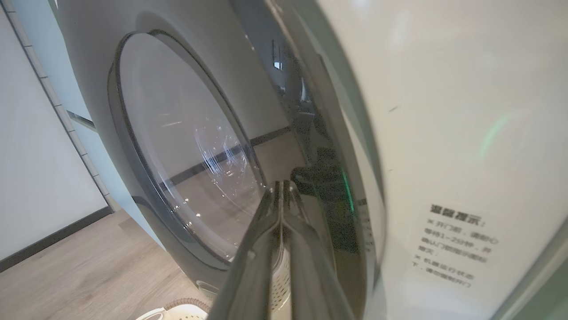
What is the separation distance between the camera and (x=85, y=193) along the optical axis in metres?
0.970

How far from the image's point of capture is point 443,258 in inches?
3.75

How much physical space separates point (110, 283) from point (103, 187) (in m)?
0.515

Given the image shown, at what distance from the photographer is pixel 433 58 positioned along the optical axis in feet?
0.221

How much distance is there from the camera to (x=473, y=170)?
0.242ft

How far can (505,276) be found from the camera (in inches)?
3.23

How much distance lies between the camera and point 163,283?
66.8cm

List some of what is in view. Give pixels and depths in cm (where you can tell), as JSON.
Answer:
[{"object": "door", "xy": [186, 146]}, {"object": "printed note", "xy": [452, 249], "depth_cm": 9.1}]

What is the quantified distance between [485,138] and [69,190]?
131.9 centimetres

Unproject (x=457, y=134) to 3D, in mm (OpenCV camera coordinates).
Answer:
(60, -8, 72)

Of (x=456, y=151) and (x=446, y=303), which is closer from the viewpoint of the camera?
(x=456, y=151)

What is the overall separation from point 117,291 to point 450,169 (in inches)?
35.97

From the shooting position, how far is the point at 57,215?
2.956 feet

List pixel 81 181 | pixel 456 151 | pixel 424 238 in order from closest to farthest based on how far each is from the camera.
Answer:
pixel 456 151
pixel 424 238
pixel 81 181

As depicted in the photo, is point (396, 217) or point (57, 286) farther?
point (57, 286)

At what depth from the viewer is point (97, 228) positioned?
0.950 meters

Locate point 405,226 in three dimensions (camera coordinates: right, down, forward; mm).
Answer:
(58, 32, 101)
